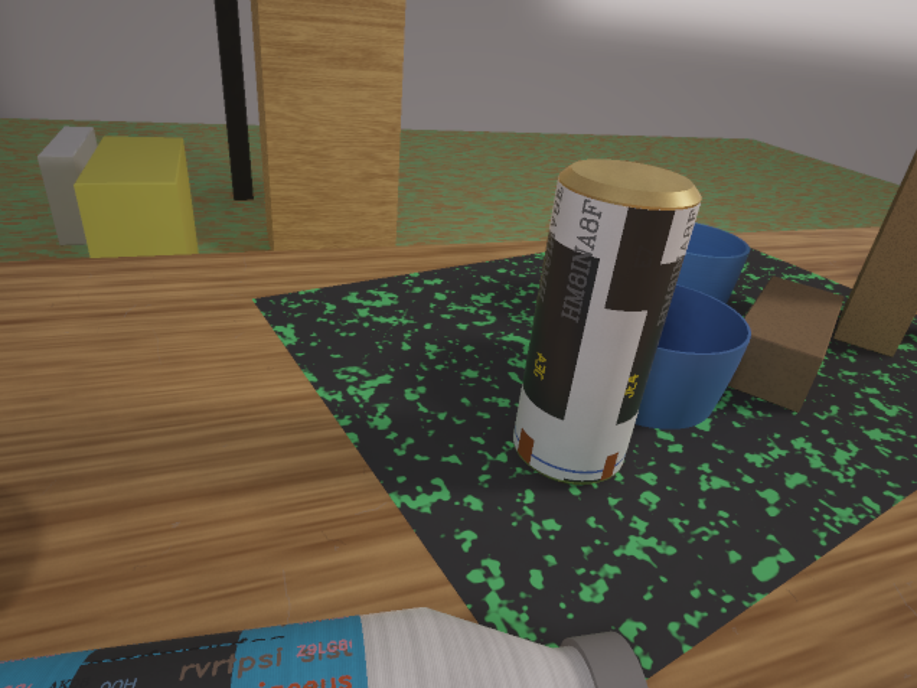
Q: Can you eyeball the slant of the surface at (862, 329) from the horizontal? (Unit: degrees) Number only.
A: 90
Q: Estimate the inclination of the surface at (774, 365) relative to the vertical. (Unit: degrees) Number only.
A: 0
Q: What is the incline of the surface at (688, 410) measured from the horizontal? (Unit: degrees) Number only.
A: 82
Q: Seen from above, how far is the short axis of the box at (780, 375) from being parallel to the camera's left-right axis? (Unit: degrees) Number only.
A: 32
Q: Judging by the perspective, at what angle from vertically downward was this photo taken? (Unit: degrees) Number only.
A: 60
